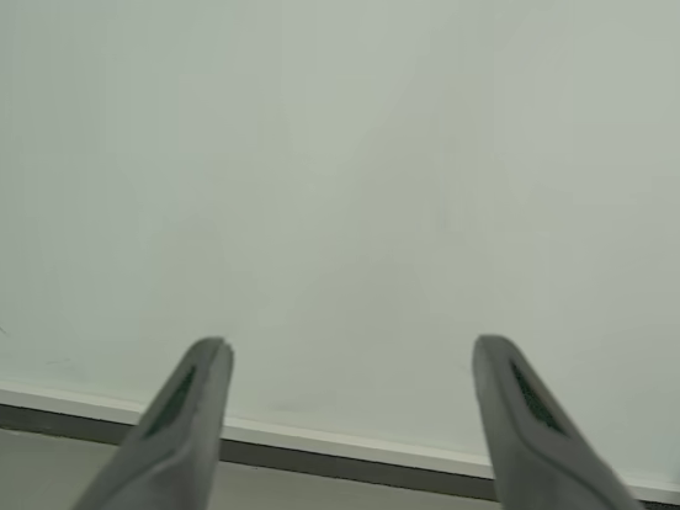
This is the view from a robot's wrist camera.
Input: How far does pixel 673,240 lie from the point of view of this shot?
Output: About 24.2 inches.
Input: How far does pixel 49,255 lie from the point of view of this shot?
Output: About 25.0 inches.
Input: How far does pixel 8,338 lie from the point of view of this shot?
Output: About 26.8 inches.
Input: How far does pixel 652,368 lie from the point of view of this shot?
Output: About 26.9 inches.
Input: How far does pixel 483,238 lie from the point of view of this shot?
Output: About 24.3 inches.
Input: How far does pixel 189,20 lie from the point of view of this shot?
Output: About 21.1 inches.
